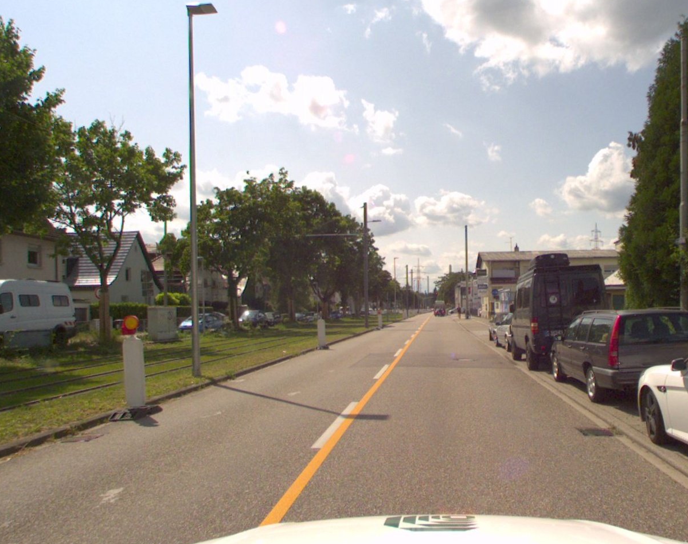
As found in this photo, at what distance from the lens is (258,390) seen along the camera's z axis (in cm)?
1062

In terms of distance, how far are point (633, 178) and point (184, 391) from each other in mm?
19944

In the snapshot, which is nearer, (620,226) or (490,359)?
(490,359)

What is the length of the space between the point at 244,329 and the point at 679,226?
30254mm

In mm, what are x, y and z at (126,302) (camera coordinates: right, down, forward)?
(-17197, 2617, 48429)

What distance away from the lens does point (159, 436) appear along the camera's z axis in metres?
6.98

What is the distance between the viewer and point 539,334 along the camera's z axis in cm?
1265

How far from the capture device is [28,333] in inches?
798

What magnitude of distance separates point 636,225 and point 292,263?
3679cm

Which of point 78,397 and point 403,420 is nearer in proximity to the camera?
point 403,420

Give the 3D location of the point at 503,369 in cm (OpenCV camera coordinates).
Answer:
(399, 238, 1317)

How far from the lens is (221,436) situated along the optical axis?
263 inches

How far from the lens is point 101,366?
666 inches

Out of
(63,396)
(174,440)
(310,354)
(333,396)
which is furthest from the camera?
(310,354)

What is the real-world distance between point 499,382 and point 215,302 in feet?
208

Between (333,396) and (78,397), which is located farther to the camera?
(78,397)

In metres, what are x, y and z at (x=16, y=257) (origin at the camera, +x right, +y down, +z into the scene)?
(-19.86, -0.71, 37.97)

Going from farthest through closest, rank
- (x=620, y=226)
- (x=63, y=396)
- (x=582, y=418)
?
1. (x=620, y=226)
2. (x=63, y=396)
3. (x=582, y=418)

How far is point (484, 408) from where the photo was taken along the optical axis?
8010 mm

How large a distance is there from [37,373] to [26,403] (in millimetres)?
5823

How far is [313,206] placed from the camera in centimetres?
5809

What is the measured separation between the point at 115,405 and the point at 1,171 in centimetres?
1213

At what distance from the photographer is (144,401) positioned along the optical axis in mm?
9238
